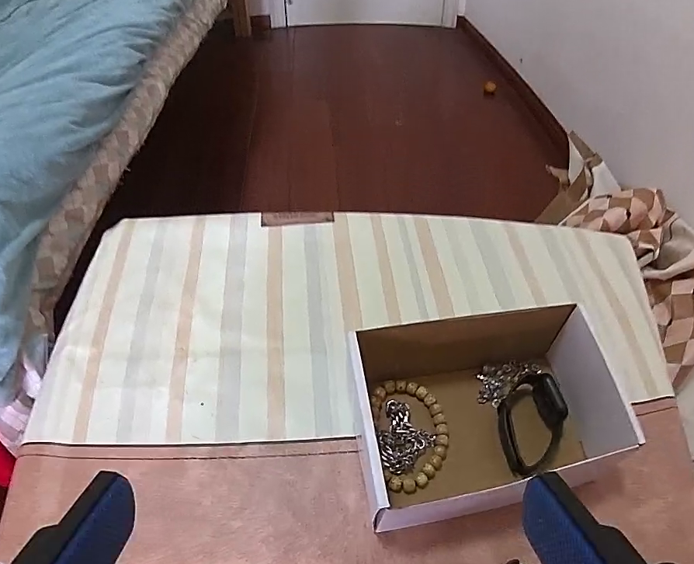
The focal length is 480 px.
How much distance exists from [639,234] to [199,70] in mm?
1758

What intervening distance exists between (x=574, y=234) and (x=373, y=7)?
2144 millimetres

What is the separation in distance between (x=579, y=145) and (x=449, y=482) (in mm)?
1003

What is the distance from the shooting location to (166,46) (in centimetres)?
89.3

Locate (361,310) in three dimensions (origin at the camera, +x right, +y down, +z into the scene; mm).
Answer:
(13, 25, 414)

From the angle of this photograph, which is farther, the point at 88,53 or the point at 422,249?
the point at 88,53

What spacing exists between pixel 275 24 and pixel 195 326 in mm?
2261

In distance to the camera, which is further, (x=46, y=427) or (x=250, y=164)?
(x=250, y=164)

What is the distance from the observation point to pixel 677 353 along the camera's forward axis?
66.6cm

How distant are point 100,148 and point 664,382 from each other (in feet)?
2.435

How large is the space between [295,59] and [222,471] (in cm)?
189.9

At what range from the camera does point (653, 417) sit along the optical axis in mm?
344

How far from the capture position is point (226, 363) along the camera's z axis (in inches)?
14.82

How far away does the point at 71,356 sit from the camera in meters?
0.374

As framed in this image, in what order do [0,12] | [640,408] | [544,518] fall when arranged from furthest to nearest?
[0,12]
[640,408]
[544,518]

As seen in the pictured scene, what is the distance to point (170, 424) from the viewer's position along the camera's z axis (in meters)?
0.338

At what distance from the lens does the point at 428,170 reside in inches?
52.46

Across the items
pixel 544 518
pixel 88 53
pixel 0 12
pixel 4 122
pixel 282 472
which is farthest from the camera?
pixel 0 12

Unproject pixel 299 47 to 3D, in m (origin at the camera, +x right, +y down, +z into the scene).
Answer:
(-0.203, -1.072, 1.972)

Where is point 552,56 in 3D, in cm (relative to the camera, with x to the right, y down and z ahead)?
(69.6, -78.2, 138.7)

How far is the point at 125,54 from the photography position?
0.654m

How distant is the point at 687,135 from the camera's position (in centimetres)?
81.5

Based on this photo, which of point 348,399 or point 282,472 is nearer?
point 282,472
